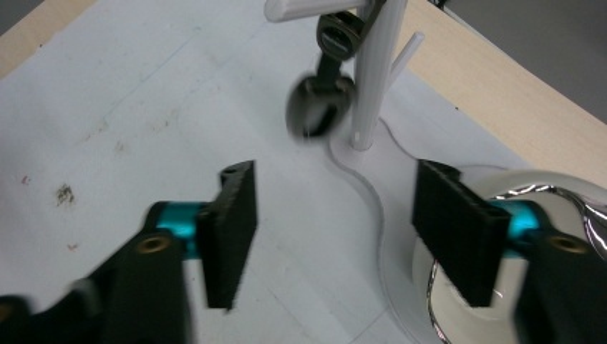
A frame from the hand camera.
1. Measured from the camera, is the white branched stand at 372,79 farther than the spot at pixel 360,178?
no
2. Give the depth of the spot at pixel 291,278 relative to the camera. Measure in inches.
10.7 in
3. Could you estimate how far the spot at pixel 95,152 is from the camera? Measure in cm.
32.8 cm
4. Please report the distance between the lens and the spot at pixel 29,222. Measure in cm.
31.7 cm
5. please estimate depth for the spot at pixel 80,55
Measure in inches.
14.3 in
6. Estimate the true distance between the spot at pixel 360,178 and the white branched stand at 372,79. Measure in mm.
120 mm
